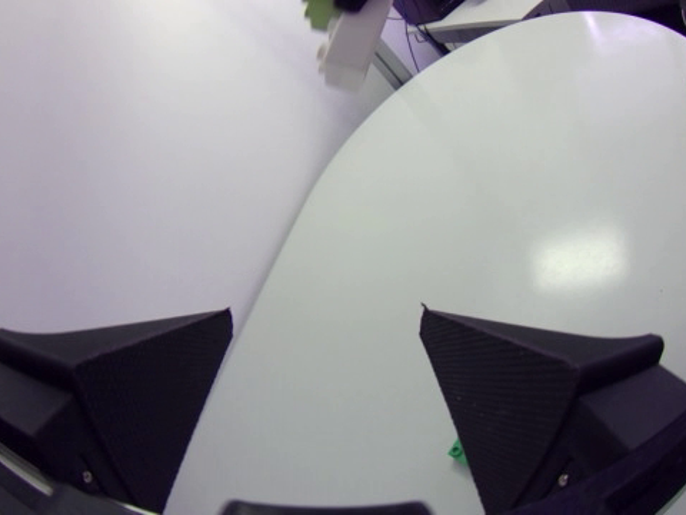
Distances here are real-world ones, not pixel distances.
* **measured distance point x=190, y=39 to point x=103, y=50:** 24 cm
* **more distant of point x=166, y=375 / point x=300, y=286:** point x=300, y=286
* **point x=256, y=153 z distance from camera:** 76 cm
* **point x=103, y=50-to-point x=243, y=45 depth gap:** 28 cm
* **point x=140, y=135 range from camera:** 55 cm
